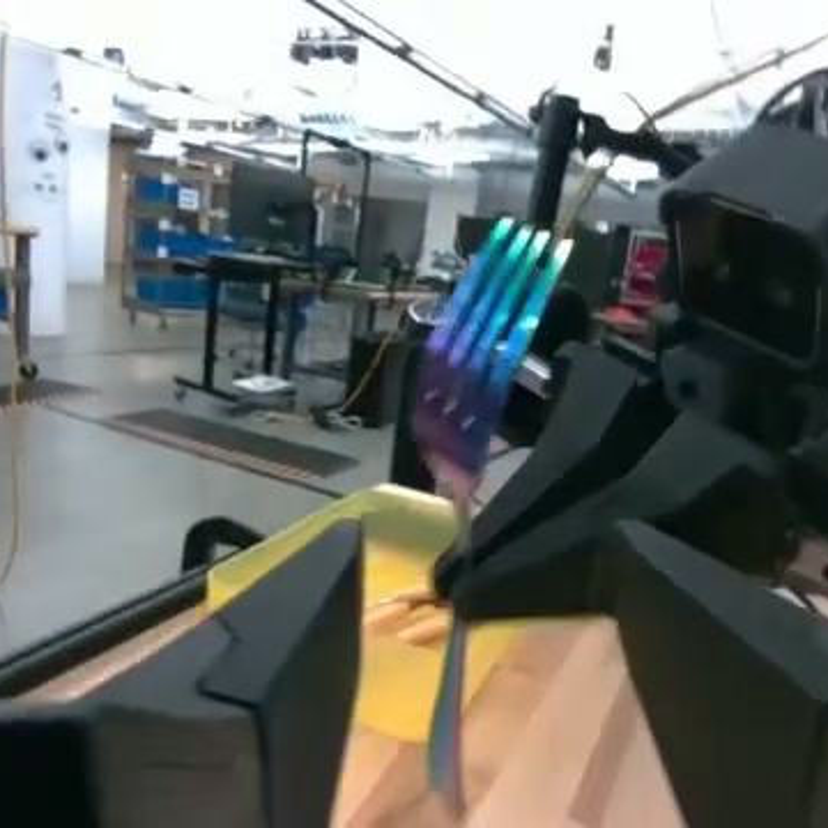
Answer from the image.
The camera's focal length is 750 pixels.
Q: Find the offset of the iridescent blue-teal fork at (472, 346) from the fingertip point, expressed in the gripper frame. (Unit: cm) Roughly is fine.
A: left by 0 centimetres, up by 2 centimetres, forward by 4 centimetres
